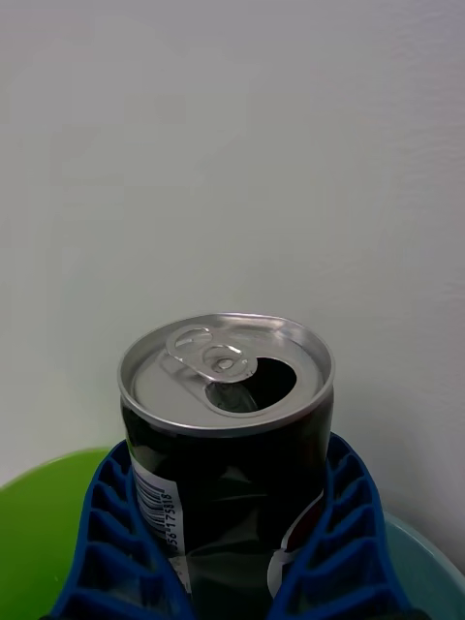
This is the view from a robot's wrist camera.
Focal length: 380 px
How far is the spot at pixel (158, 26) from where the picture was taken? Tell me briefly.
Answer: Maybe 16.5 centimetres.
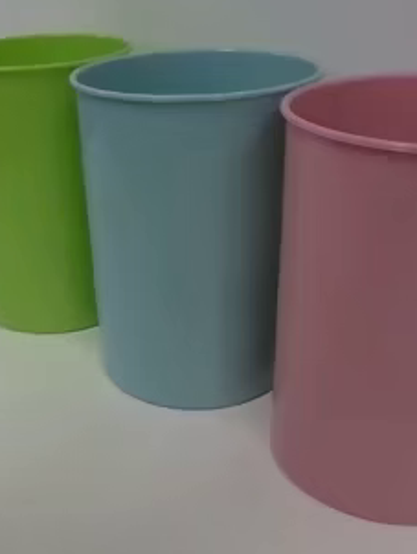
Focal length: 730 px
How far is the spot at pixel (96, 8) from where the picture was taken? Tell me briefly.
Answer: Maybe 67.2 centimetres.
